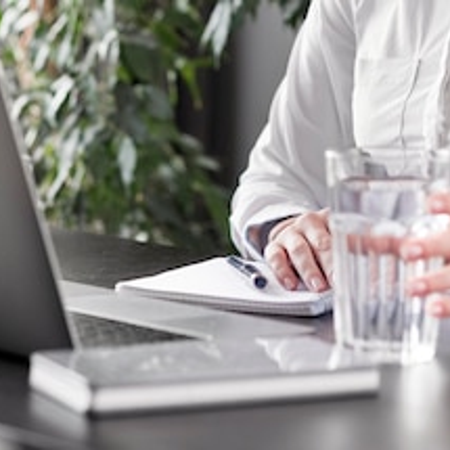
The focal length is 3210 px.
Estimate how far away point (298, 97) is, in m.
2.624
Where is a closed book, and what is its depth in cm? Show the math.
Position in the image: (201, 375)
Edge pixels: (30, 379), (377, 367)
Size in the image = √((377 - 30)² + (379 - 367)²) = 347 px
Actual size ≈ 19.8 cm
Depth = focal length × actual size / size in the image = 3210 × 19.8 / 347 = 183.2 cm
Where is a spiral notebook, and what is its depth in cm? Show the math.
Position in the image: (227, 289)
Edge pixels: (116, 283), (329, 302)
Size in the image = √((329 - 116)² + (302 - 283)²) = 214 px
Actual size ≈ 15.0 cm
Depth = focal length × actual size / size in the image = 3210 × 15.0 / 214 = 225.0 cm
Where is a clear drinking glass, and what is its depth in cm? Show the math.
Position in the image: (377, 243)
Edge pixels: (384, 149), (384, 361)
Size in the image = 361 - 149 = 212 px
Actual size ≈ 13.0 cm
Depth = focal length × actual size / size in the image = 3210 × 13.0 / 212 = 196.8 cm
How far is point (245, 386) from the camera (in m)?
1.813
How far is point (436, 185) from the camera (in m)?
1.987
